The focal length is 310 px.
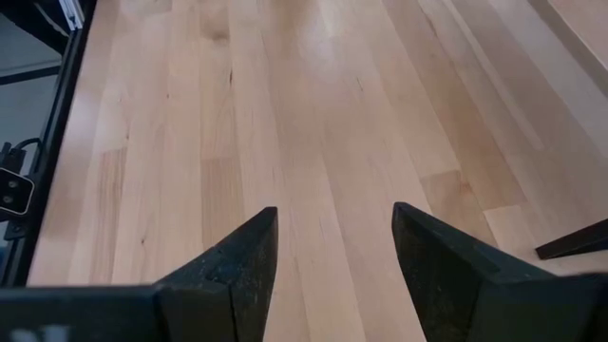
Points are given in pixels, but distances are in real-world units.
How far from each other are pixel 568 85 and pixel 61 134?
0.65 meters

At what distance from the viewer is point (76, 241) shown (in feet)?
1.09

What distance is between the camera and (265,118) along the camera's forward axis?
0.39m

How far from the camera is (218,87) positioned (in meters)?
0.42

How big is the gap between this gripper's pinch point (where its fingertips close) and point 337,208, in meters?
0.21

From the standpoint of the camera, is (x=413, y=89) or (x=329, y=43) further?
(x=329, y=43)

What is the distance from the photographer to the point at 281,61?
1.418ft

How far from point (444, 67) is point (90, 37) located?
556 mm

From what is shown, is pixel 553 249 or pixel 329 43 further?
pixel 329 43

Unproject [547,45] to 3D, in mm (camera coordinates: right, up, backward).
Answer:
(321, 167, -400)

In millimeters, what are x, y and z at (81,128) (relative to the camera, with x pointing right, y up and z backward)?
(-300, 58, -411)

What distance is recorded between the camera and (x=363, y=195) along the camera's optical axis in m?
0.33

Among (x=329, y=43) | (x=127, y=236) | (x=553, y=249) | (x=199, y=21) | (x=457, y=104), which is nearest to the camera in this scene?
(x=553, y=249)

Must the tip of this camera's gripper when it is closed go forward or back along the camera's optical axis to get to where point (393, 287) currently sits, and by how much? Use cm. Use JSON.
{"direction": "forward", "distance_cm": 17.1}

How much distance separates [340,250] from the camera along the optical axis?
0.987 feet

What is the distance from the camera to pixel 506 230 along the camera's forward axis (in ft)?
0.97

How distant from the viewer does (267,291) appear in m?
0.09

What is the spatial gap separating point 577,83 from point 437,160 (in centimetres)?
20.8

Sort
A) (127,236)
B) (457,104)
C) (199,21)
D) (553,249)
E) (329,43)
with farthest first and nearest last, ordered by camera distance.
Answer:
1. (199,21)
2. (329,43)
3. (457,104)
4. (127,236)
5. (553,249)

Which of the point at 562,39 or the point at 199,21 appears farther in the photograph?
the point at 199,21

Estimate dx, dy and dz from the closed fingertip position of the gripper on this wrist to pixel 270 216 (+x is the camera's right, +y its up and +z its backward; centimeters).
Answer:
(-2.1, 0.5, 1.4)

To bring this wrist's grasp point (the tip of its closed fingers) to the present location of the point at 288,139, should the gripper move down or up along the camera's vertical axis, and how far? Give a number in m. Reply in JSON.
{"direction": "up", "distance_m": 0.058}

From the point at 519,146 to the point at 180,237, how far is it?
380mm

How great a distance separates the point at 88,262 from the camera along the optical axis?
0.32m

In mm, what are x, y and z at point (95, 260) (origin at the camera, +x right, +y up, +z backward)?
(-219, -94, -320)

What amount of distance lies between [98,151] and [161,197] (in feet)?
0.40

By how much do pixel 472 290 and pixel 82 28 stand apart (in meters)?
0.66
